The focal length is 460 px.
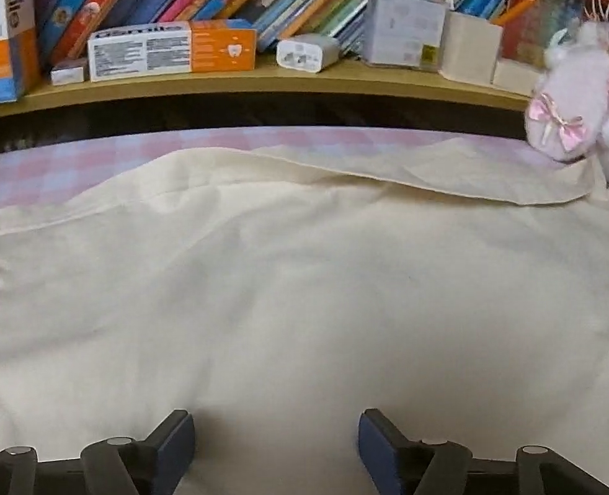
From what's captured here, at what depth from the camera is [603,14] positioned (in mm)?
449

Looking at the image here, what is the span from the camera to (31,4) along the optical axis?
312 mm

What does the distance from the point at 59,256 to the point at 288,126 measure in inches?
8.96

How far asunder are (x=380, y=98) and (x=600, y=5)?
14.04 inches

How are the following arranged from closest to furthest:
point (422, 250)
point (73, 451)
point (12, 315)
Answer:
point (73, 451)
point (12, 315)
point (422, 250)

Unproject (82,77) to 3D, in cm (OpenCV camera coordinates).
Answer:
(-18.6, -15.2, 34.7)

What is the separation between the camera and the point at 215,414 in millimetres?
162

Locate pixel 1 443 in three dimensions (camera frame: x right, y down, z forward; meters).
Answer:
(-0.117, 0.072, 0.138)

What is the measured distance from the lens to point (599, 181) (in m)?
0.367

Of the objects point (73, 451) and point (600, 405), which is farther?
point (600, 405)

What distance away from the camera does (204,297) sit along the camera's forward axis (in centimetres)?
21.1

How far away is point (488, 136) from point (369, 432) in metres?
0.394

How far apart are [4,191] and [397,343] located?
280 millimetres

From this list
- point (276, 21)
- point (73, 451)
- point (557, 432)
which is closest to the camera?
point (73, 451)

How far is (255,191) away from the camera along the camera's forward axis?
265 millimetres

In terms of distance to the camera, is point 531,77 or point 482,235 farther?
point 531,77

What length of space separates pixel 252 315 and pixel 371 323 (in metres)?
0.053

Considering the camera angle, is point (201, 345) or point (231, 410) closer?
point (231, 410)

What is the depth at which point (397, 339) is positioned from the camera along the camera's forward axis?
198mm

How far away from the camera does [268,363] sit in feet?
0.602

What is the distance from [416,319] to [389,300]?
0.052ft

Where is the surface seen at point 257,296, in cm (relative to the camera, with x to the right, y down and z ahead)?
(-2.2, 2.2, 21.3)

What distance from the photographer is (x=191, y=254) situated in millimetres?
234
